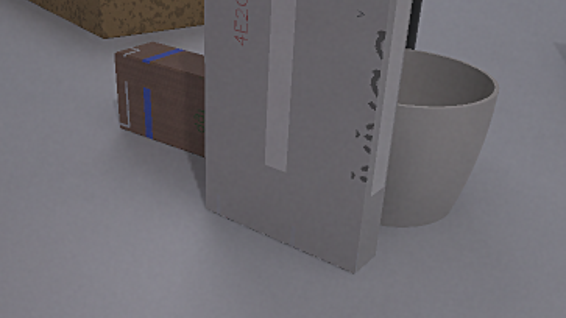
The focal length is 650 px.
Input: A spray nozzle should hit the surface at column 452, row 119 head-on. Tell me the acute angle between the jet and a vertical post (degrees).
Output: 89
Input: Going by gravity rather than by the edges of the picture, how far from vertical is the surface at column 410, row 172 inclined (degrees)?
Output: 9
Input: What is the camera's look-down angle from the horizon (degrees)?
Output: 26
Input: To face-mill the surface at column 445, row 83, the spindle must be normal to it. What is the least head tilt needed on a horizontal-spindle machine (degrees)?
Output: 4
